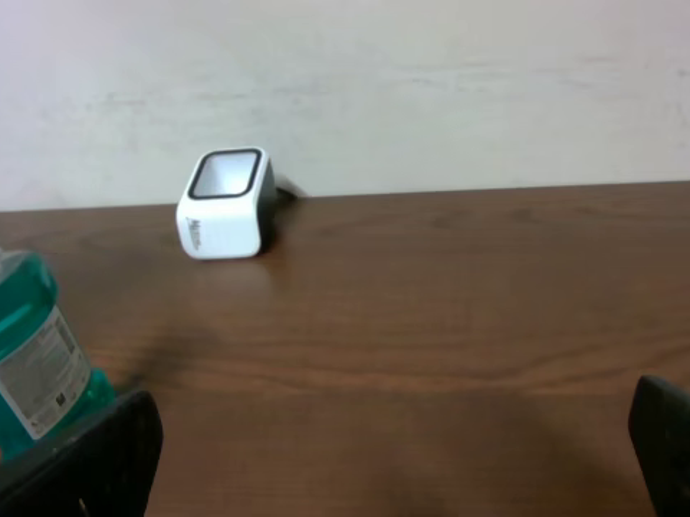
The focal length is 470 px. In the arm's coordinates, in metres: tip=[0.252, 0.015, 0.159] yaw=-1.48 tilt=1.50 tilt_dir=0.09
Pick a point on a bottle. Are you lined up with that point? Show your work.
Bottle: pixel (7, 356)
Spot straight below the gripper: below the image
Gap right in the image ~ -0.207 m
Gap up in the image ~ 0.121 m
Image right, in the arm's axes = (cos(yaw), sin(yaw)) = (cos(-1.48), sin(-1.48)) = (0.091, -0.996)
Image up, in the arm's axes = (-sin(yaw), cos(yaw)) = (0.996, 0.091)
Move = gap right * image right + gap up * image up = -0.207 * (0.091, -0.996) + 0.121 * (0.996, 0.091) = (0.102, 0.217) m
New position = tip + move = (0.252, 0.015) + (0.102, 0.217) = (0.354, 0.232) m
Length of the move = sqrt(0.102**2 + 0.217**2) = 0.240 m
Lined up (within 0.02 m)? 0.240 >= 0.02, so no
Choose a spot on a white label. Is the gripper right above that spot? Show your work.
White label: pixel (39, 378)
Spot straight below the gripper: below the image
Gap right in the image ~ -0.205 m
Gap up in the image ~ 0.129 m
Image right, in the arm's axes = (cos(yaw), sin(yaw)) = (cos(-1.48), sin(-1.48)) = (0.091, -0.996)
Image up, in the arm's axes = (-sin(yaw), cos(yaw)) = (0.996, 0.091)
Move = gap right * image right + gap up * image up = -0.205 * (0.091, -0.996) + 0.129 * (0.996, 0.091) = (0.110, 0.216) m
New position = tip + move = (0.252, 0.015) + (0.110, 0.216) = (0.362, 0.231) m
Length of the move = sqrt(0.110**2 + 0.216**2) = 0.242 m
Lined up (within 0.02 m)? 0.242 >= 0.02, so no
